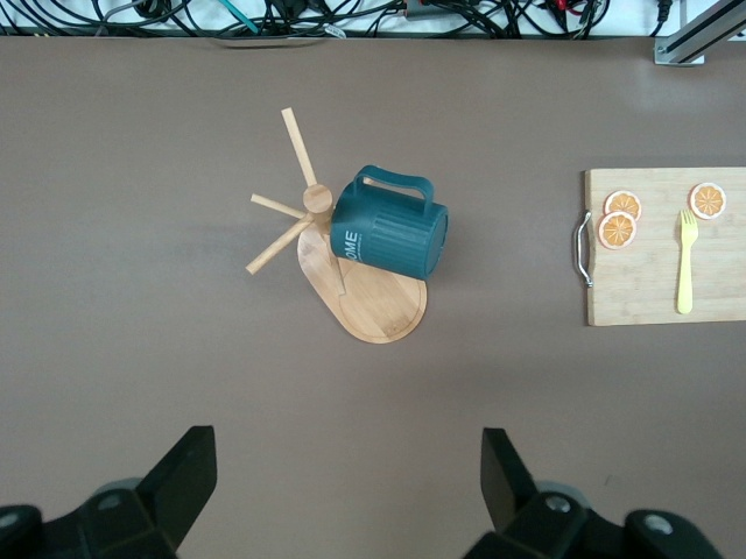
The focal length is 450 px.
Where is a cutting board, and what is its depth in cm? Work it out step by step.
Location: (635, 276)
Edges: (665, 169), (667, 322)
Size in the image = √((667 - 665)² + (322 - 169)²) = 153 px
Actual size ≈ 23.4 cm
Distance from the camera = focal length · actual size / size in the image = 450 · 23.4 / 153 = 68.8 cm
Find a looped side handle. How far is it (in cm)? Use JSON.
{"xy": [402, 179], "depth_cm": 41.4}
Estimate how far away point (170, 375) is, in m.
0.651
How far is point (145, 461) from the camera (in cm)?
64.9
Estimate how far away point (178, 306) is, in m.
0.651
